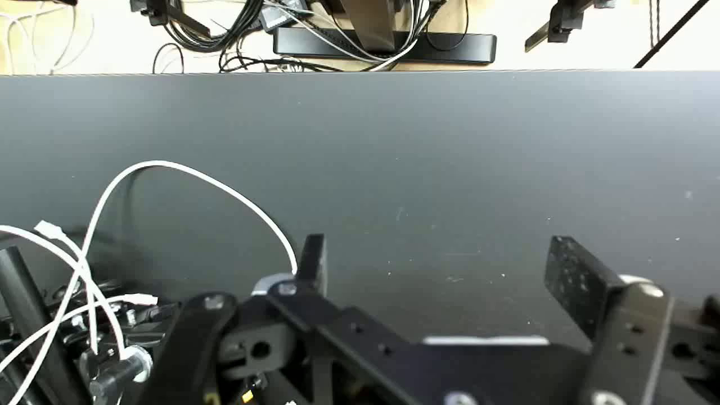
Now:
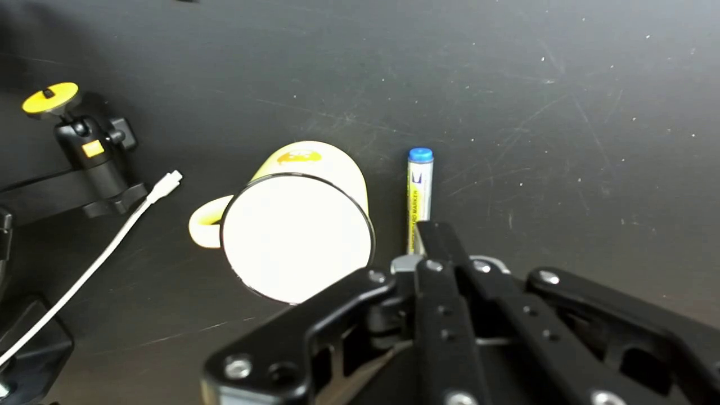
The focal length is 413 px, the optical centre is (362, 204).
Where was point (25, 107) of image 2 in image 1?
hidden
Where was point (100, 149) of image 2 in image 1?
[251, 396]
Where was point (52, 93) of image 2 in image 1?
hidden
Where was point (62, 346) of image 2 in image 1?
out of view
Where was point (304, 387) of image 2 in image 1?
on the gripper
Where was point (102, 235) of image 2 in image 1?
out of view
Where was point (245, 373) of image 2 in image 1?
on the gripper
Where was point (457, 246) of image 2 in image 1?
on the gripper
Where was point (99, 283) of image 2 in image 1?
out of view
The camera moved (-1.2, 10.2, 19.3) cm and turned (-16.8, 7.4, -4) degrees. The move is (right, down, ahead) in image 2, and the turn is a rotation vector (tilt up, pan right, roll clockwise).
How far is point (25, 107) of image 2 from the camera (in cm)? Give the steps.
Same point in image 1: hidden, so can't triangulate
Estimated depth ~ 26.4 cm
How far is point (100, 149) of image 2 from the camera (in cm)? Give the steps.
Same point in image 1: (251, 396)
Lens distortion: small
With the camera's turn undone = (251, 396) rotated by (16.8, -7.4, 4) degrees = (195, 259)
Shift in y = 259 - 149 = 110 px
Pixels from centre = 259 - 204 = 55 px
Depth = (focal length * move down - pixels from centre * move ahead) / shift = (413 * 10.2 - 55 * 19.3) / 110 = (4212.6 - 1061.5) / 110 = 3151.1 / 110 = 28.6 cm
